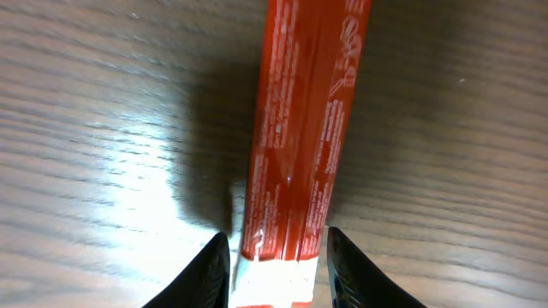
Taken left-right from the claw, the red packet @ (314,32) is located 0.4 in to the right.
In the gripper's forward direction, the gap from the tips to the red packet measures 0.3 in.
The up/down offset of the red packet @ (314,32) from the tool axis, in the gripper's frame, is 2.7 in up.
